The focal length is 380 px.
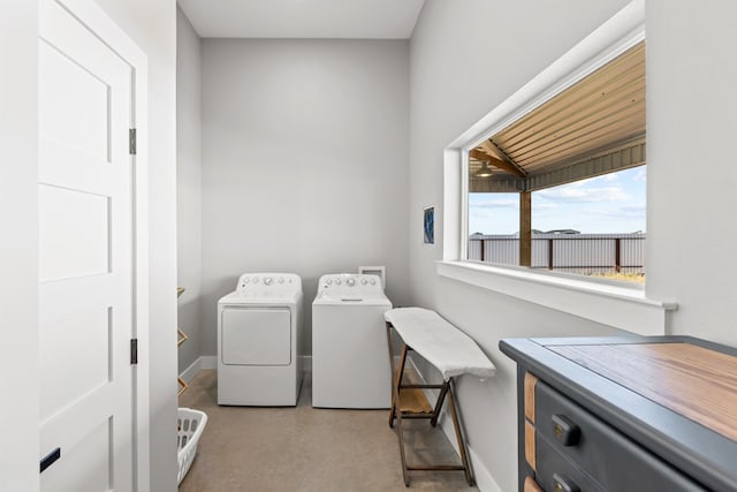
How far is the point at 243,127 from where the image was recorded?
364 cm

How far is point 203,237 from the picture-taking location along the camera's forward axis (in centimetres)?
363

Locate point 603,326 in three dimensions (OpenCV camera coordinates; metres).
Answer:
(0.67, 0.23, 1.09)

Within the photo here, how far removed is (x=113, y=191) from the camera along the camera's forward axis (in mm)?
1302

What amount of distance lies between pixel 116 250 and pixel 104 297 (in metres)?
0.17

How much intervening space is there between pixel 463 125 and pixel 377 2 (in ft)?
5.35

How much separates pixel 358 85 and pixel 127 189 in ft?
9.06

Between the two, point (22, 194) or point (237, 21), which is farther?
point (237, 21)

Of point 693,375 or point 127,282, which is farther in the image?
point 127,282

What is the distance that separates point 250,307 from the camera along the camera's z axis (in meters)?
2.92

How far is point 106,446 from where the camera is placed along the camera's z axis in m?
1.29

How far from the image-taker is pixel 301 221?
367cm

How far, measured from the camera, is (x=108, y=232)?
1.29 m

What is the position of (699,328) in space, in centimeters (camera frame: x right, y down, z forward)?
(66, 17, 77)

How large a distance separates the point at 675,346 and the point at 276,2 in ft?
11.3

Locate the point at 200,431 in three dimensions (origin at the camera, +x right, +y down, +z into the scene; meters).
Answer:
(-0.95, 1.05, 2.17)

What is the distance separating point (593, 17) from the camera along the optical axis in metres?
1.09

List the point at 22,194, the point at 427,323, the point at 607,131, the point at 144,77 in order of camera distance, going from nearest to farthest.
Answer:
the point at 22,194
the point at 607,131
the point at 144,77
the point at 427,323

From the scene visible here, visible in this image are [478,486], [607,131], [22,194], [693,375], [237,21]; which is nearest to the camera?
[693,375]

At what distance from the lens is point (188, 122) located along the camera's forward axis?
10.9 ft

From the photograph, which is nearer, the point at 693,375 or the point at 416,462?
the point at 693,375

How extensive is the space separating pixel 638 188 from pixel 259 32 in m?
3.48

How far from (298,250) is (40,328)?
2674 millimetres
